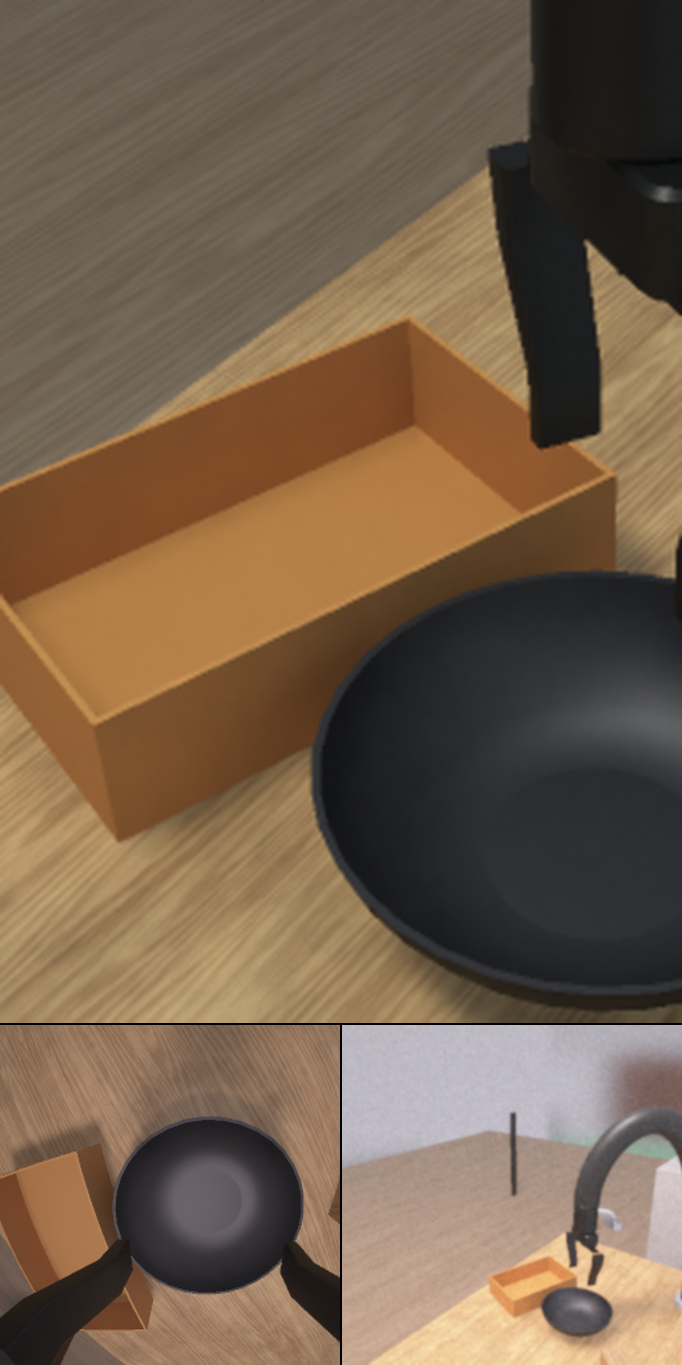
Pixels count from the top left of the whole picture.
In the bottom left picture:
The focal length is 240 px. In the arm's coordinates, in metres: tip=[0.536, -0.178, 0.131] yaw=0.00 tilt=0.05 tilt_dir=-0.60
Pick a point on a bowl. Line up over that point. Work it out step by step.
Bowl: pixel (209, 1204)
Spot straight below the gripper: (202, 1189)
Error right in the image ≈ 0.007 m
Error up in the image ≈ -0.018 m
Image right, in the arm's axes = (cos(yaw), sin(yaw)) = (cos(0.00), sin(0.00)) = (1.000, 0.000)
Image up, in the arm's axes = (-sin(yaw), cos(yaw)) = (0.000, 1.000)
Move = error right × image right + error up × image up = 0.007 × (1.000, 0.000) + (-0.018) × (0.000, 1.000) = (0.007, -0.018) m
Target = tip + move = (0.536, -0.178) + (0.007, -0.018) = (0.543, -0.196) m
Length of the move = √(0.007² + (-0.018)²) = 0.019 m
Lined up before moving (within 0.02 m)? 0.019 < 0.02, so yes
